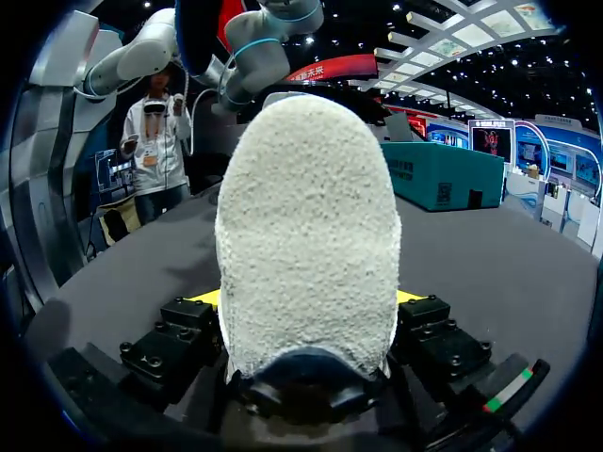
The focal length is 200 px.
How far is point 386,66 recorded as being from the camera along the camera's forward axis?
417.3cm

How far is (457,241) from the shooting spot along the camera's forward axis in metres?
0.23

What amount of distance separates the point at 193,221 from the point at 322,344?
0.38 metres

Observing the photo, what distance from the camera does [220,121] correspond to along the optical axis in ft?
7.47

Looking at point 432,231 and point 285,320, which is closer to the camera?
point 285,320

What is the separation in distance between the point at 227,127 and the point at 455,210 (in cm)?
265.3

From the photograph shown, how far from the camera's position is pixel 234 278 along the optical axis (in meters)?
0.06

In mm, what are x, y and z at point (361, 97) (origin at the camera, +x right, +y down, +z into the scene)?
(745, -1595, 2259)

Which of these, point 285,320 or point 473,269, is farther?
point 473,269

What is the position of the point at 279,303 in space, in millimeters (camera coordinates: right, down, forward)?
(-8, 25, 54)

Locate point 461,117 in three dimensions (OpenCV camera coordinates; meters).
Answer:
(5.351, -3.420, 4.657)

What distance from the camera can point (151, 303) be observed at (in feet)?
0.44

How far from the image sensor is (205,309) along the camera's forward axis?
0.07 m

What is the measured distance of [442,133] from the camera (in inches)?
190.93

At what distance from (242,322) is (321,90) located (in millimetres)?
2776

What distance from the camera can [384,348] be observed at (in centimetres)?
5.6

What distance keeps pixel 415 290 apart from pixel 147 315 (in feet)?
0.79

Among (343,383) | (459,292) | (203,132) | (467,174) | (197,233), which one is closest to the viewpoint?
(343,383)

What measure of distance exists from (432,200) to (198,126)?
2828mm

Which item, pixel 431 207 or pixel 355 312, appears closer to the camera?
pixel 355 312

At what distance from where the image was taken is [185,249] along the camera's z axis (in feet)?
0.80

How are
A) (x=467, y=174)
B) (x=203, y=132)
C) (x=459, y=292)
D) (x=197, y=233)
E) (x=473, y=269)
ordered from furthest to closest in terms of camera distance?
1. (x=203, y=132)
2. (x=467, y=174)
3. (x=197, y=233)
4. (x=473, y=269)
5. (x=459, y=292)

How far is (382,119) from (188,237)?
280.2 cm
